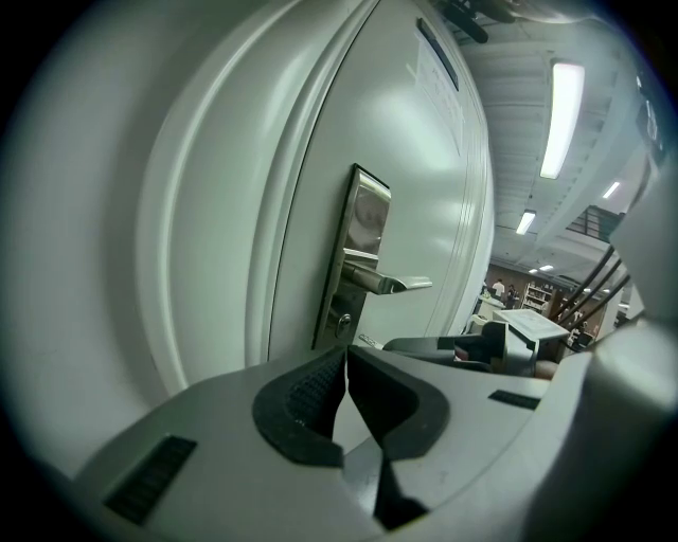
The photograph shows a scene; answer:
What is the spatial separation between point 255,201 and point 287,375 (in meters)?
0.12

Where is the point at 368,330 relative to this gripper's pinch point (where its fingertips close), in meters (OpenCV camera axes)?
(0.037, 0.059, 0.164)

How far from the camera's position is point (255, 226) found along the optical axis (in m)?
0.12

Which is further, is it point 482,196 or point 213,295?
point 482,196

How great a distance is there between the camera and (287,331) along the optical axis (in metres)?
0.17

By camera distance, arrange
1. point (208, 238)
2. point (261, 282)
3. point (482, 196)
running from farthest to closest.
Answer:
point (482, 196) > point (261, 282) > point (208, 238)

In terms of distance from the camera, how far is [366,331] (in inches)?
10.65

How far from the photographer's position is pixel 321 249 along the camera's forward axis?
0.17m

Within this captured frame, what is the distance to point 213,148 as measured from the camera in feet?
0.23

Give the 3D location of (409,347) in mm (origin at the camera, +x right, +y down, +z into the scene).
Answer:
(63, 76, 137)

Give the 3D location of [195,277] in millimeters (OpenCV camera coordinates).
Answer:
(-98, 6, 84)

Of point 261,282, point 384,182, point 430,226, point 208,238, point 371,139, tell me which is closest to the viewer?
point 208,238

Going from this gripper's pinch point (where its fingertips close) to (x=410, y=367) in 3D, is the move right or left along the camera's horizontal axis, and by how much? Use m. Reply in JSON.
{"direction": "right", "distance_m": 0.027}

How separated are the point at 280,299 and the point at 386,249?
17.1 cm

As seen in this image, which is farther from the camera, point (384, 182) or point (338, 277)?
point (384, 182)

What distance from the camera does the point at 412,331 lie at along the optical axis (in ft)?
1.45

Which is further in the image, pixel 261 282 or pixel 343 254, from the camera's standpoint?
pixel 343 254

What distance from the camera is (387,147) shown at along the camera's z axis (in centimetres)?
19.1

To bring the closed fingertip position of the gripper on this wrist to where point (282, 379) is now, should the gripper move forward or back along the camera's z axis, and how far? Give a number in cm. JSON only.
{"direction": "back", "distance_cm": 4.8}

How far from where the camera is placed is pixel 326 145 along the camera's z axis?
13.9cm

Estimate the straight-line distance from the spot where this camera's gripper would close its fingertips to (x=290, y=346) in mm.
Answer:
104

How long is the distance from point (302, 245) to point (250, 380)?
0.399 feet

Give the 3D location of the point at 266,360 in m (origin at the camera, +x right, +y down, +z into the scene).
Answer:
(-0.086, 0.104, 0.155)

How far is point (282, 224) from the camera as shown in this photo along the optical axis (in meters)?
0.13

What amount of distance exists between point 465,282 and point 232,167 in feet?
3.29

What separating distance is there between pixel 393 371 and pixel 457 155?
1.953 feet

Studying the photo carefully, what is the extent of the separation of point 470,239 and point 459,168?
16.92 inches
